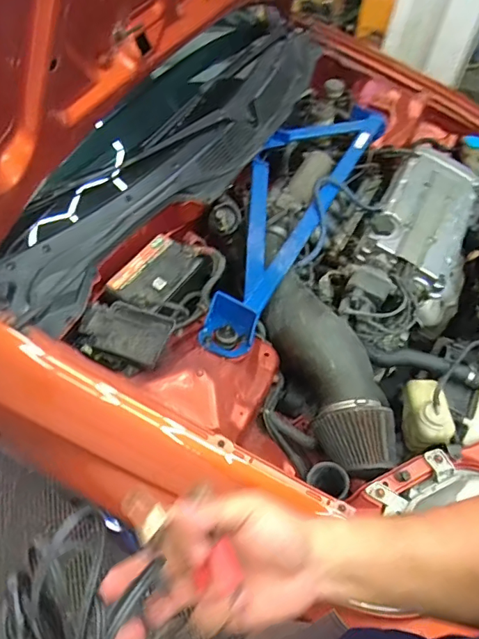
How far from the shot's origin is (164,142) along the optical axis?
1.17 metres

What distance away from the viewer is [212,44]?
4.681 ft

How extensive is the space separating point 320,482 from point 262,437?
17.3 centimetres

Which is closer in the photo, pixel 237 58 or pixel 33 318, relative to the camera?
pixel 33 318

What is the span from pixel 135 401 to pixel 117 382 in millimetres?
65

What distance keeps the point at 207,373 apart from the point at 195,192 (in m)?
0.46

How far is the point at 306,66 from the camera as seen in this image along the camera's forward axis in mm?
1543

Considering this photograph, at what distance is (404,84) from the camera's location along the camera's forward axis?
1.60 metres

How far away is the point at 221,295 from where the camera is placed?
1004mm

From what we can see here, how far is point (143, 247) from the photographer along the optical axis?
3.617 ft

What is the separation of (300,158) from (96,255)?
2.332 ft

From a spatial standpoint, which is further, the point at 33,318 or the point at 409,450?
the point at 409,450

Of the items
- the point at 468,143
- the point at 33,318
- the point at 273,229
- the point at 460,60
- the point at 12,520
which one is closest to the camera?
the point at 33,318

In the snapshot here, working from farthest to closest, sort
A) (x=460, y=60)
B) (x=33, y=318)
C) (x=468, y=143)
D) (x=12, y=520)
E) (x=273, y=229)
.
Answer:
(x=460, y=60) > (x=468, y=143) > (x=12, y=520) > (x=273, y=229) > (x=33, y=318)

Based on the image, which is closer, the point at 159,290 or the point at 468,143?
the point at 159,290

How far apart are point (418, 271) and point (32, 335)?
0.87 meters

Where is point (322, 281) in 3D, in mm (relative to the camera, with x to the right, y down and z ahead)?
(207, -95, 1202)

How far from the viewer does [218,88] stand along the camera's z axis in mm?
1466

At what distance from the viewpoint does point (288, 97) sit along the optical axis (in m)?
1.43

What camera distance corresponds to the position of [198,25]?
3.599ft

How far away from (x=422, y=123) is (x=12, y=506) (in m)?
1.84

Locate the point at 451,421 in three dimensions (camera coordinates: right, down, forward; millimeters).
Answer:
(448, 216, 1013)

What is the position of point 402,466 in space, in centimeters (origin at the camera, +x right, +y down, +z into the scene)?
(31.0, 28.0, 91.0)
